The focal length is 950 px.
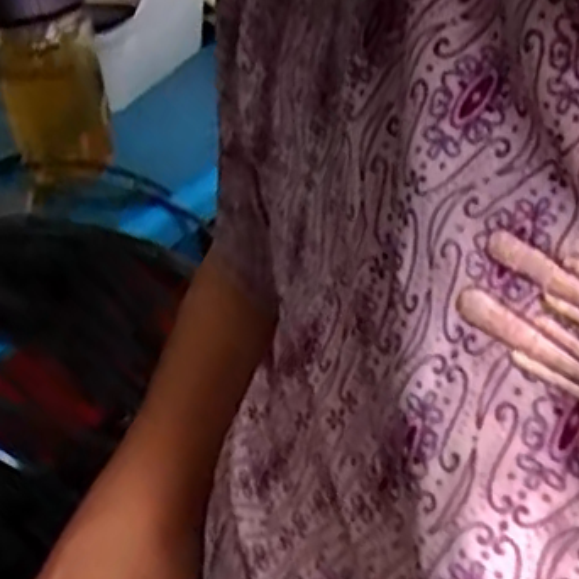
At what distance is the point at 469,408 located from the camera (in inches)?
7.10

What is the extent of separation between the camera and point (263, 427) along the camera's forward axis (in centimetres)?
29.4

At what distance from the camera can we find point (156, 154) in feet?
2.964

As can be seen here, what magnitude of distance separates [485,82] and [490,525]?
8.7 centimetres

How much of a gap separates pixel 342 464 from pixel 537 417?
68 mm

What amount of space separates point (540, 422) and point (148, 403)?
9.84 inches

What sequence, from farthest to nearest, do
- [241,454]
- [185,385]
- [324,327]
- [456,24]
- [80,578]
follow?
[185,385], [80,578], [241,454], [324,327], [456,24]

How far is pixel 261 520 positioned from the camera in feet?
0.868

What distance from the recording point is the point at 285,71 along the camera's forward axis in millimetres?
269

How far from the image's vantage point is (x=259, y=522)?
0.264 meters

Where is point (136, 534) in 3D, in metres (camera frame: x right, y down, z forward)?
(-0.058, 0.093, 0.355)

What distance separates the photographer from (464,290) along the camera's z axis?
185mm

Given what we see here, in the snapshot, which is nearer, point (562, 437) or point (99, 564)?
point (562, 437)

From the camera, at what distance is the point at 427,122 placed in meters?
0.194

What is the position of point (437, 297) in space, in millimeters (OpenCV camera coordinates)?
(29, 2, 188)

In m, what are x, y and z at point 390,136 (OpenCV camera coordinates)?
(0.023, -0.035, 0.224)

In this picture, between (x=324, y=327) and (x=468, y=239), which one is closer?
(x=468, y=239)

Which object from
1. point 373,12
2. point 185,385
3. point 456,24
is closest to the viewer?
point 456,24

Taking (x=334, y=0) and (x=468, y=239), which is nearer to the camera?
(x=468, y=239)

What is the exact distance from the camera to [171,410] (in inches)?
15.23

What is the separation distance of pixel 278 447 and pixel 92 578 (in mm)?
111

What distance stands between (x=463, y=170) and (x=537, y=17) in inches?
1.18
